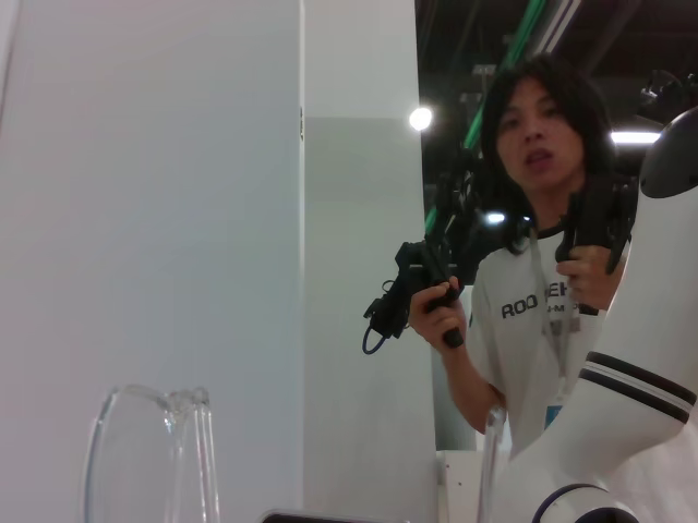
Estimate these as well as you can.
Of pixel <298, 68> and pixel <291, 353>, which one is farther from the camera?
Pixel <298, 68> is more distant.
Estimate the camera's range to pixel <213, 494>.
0.733 m or so.
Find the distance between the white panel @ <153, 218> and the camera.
Looks like 0.832 m.
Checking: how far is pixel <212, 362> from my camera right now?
0.781 m or so.
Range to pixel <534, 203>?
It's about 1.190 m away.
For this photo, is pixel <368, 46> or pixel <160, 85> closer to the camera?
It's pixel <160, 85>.
